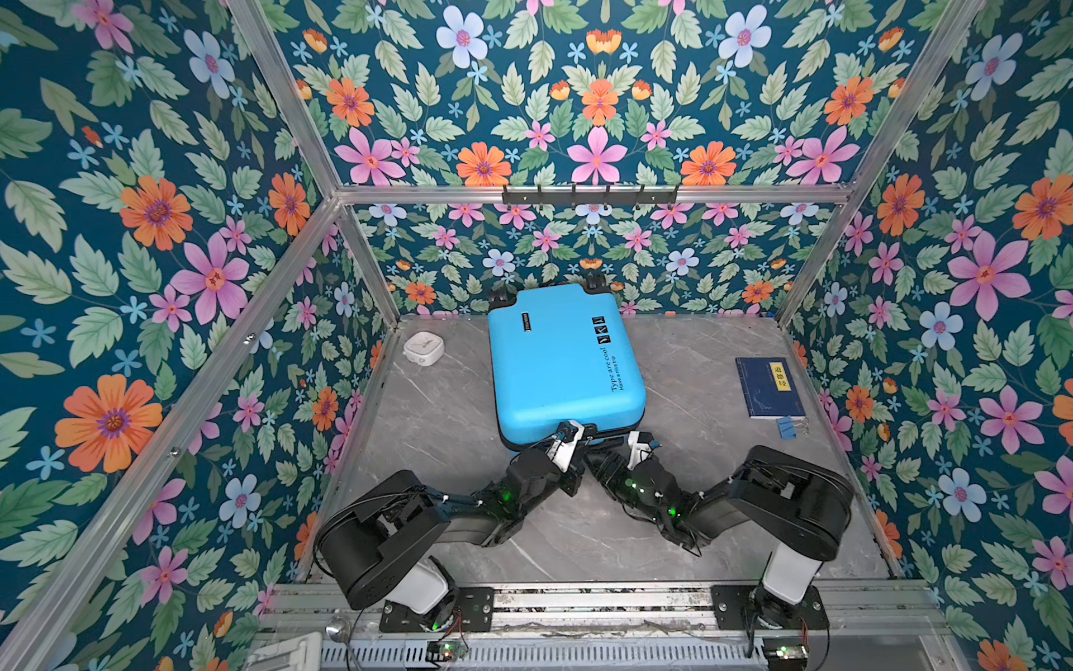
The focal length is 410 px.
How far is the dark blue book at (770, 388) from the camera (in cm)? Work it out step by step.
Physical size ≈ 13.7 cm
Endpoints: (744, 395), (795, 382)
Size in pixels = √((795 − 744)² + (395 − 382)²) = 53 px
Distance = focal length × physical size ÷ size in pixels = 410 × 13.7 ÷ 53 = 106.0 cm
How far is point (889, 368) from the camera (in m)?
0.88
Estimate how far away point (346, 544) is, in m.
0.45
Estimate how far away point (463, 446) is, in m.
0.97
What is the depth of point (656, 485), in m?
0.69
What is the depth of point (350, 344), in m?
1.05
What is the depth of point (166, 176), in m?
0.58
